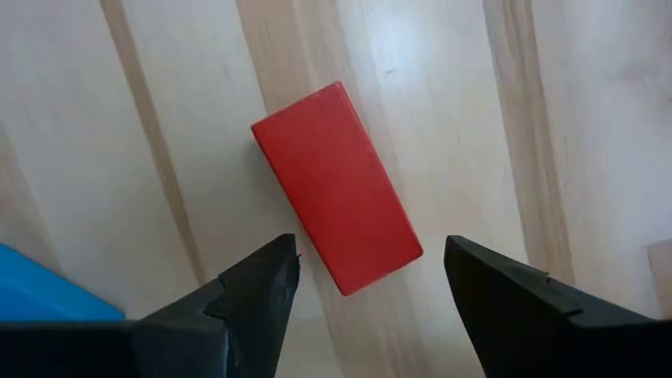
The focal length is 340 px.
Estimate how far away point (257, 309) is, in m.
0.07
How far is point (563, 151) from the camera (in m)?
0.14
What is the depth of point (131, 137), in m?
0.12
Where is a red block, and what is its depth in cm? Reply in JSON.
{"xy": [336, 188], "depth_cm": 10.0}
